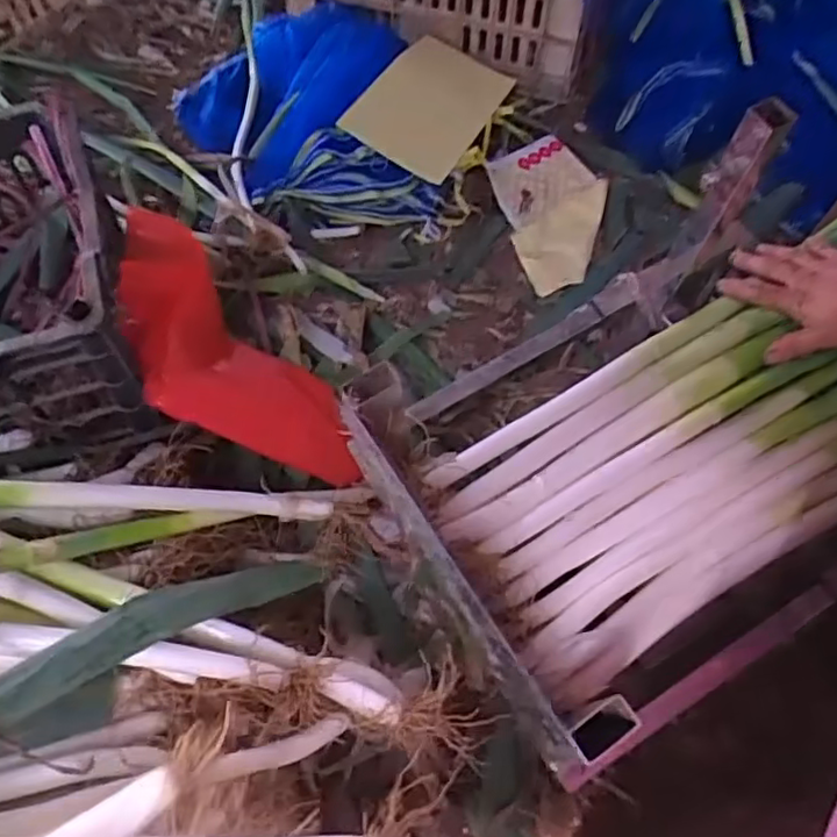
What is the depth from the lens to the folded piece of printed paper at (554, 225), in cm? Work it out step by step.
Opposite edges: (526, 145), (583, 281)
Physical span parallel to the image plane ≈ 21.5 cm
Apparent span = √((583 - 526)² + (281 - 145)²) = 147 px
Focal length ≈ 740 px
Distance from the camera = focal length · physical span / apparent span = 740 · 21.5 / 147 = 108.2 cm
